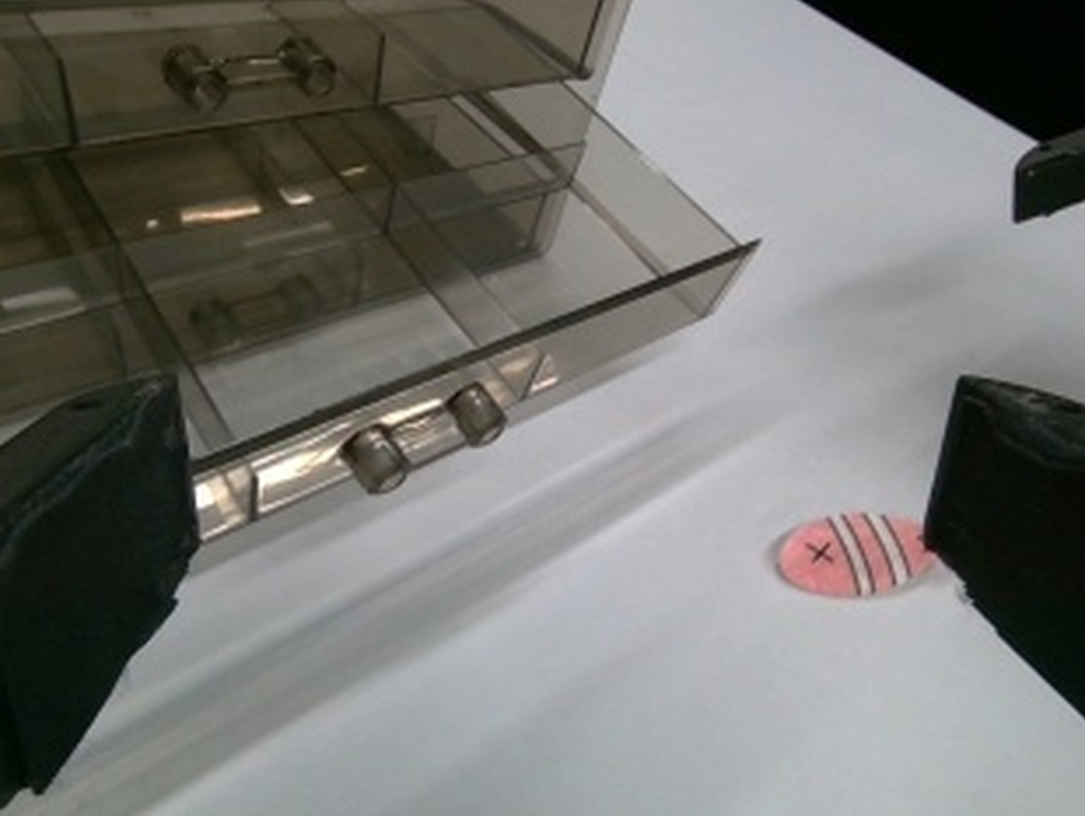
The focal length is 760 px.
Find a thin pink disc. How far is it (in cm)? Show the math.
Position in the image: (852, 555)
Edge pixels: (855, 513), (855, 597)
Size in the image = 597 − 513 = 84 px
Actual size ≈ 2.4 cm
Depth = focal length × actual size ÷ size in the image = 760 × 2.4 ÷ 84 = 21.7 cm
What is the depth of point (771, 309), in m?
0.30
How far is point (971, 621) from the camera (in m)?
0.22
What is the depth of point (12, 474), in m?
0.07
